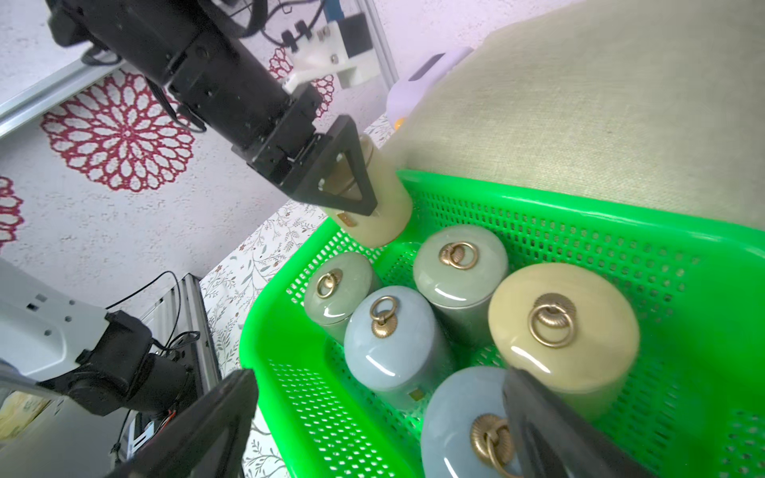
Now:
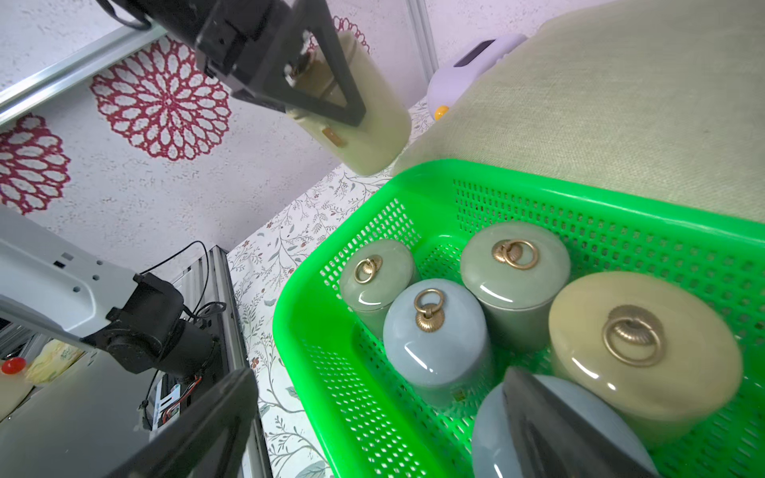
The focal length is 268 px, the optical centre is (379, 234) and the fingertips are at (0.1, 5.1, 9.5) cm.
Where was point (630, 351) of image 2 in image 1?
[551, 334]
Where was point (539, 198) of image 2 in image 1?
[481, 201]
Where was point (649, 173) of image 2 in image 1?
[568, 171]
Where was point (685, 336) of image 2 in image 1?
[596, 315]
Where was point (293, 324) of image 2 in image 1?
[259, 345]
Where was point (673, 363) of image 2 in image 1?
[585, 340]
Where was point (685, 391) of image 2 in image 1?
[597, 364]
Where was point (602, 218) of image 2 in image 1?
[534, 215]
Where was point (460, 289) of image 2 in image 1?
[412, 294]
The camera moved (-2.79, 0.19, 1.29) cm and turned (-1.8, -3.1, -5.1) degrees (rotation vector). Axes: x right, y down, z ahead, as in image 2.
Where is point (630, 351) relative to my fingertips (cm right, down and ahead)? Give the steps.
Match in image 1: (551, 334)
Lens distortion: small
Corrected for the turn = (551, 334) rotated by (1.8, 3.1, 5.1) degrees = (560, 344)
Disparity in x = 560 - 630 = -70 px
Pixels from centre = 560 - 379 = 181 px
Depth = (focal length × move right - pixels from centre × move ahead) / disparity = (268 × (-2.79) - 181 × 1.29) / (-70) = (-747.72 - 233.49) / (-70) = -981.21 / (-70) = 14.0 cm
Right of the camera ≈ 13.2 cm
Down from the camera ≈ 5.7 cm
Offset = (right, down, depth) - fingertips = (13.2, 5.7, 14.0) - (0.1, 5.1, 9.5) = (13.1, 0.6, 4.5) cm
Is that point where the fingertips would close? no
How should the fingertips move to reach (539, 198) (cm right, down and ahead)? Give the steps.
Match in image 1: (481, 201)
Lens distortion: small
Corrected for the turn = (481, 201) rotated by (1.8, 3.1, 5.1) degrees = (501, 202)
Disparity in x = 501 - 539 = -38 px
Pixels from centre = 501 - 379 = 122 px
Depth = (focal length × move right - pixels from centre × move ahead) / disparity = (268 × (-2.79) - 122 × 1.29) / (-38) = (-747.72 - 157.38) / (-38) = -905.1 / (-38) = 23.8 cm
Right of the camera ≈ 14.3 cm
Down from the camera ≈ -3.0 cm
Offset = (right, down, depth) - fingertips = (14.3, -3.0, 23.8) - (0.1, 5.1, 9.5) = (14.2, -8.1, 14.3) cm
Is that point where the fingertips would close? no
